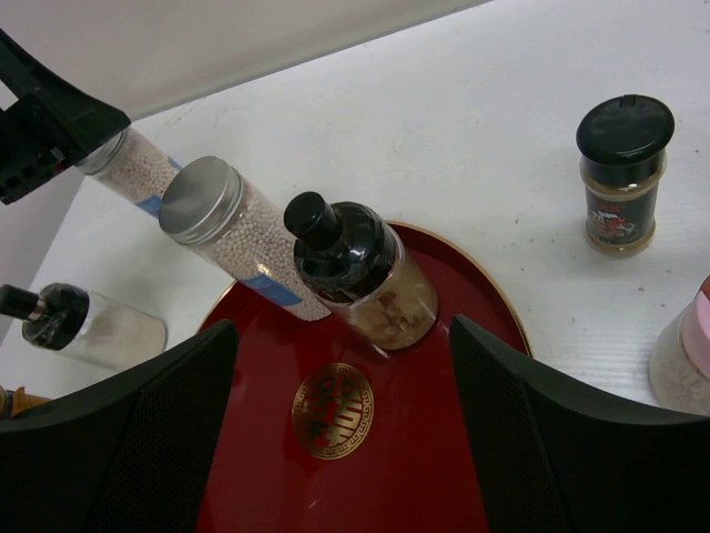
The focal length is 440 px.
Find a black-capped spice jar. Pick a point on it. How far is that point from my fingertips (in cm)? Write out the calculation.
Where the fingertips would meet: pixel (342, 327), depth ~ 14.9 cm
Black-capped spice jar: pixel (625, 133), depth ~ 20.7 cm
Ahead = object depth - fingertip depth = 20.7 - 14.9 = 5.8 cm
Right of the fingertips ~ 13.4 cm
Down from the fingertips ~ -8.5 cm
Straight-line distance = sqrt(ahead**2 + right**2 + down**2) = sqrt(5.8**2 + 13.4**2 + (-8.5)**2) = 16.9 cm
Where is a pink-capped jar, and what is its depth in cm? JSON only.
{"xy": [679, 366], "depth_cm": 19.4}
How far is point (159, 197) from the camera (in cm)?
41.8
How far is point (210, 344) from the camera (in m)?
0.122
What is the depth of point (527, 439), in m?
0.082
